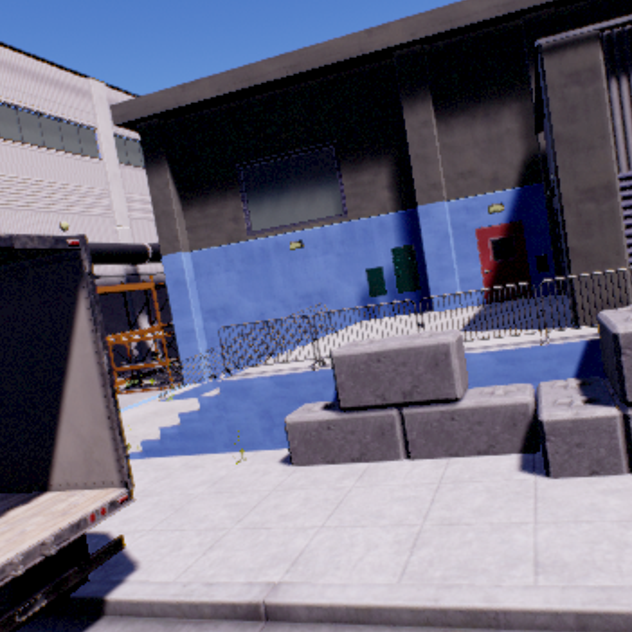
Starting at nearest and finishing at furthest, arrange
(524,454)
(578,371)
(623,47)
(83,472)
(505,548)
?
(505,548), (83,472), (524,454), (578,371), (623,47)

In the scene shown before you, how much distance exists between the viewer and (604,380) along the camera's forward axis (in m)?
8.45

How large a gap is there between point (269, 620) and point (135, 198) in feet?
97.5

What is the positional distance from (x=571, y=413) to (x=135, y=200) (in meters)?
29.3

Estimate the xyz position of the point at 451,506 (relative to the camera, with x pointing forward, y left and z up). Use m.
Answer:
(6.87, -1.66, -2.32)

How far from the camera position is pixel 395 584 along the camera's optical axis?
5.35 metres

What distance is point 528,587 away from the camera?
4864 millimetres

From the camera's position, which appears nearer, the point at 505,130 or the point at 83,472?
the point at 83,472

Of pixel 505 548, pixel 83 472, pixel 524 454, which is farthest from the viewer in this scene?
pixel 524 454

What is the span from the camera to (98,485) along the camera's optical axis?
256 inches

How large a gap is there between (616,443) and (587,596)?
2.77 m

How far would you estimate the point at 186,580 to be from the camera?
628 centimetres

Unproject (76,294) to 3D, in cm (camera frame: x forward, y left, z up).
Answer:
(633, 252, 23)

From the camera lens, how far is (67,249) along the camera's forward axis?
601 centimetres

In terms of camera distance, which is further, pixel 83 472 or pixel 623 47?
pixel 623 47

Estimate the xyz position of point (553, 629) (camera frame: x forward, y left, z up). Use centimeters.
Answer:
(456, -195, -256)

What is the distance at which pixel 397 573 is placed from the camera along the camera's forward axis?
18.3 feet

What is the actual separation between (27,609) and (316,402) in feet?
19.4

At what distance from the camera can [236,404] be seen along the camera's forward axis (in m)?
11.0

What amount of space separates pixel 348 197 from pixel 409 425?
1272cm

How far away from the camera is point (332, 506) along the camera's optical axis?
756 centimetres

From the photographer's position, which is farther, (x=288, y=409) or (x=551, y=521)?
(x=288, y=409)

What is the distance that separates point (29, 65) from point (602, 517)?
29211 millimetres
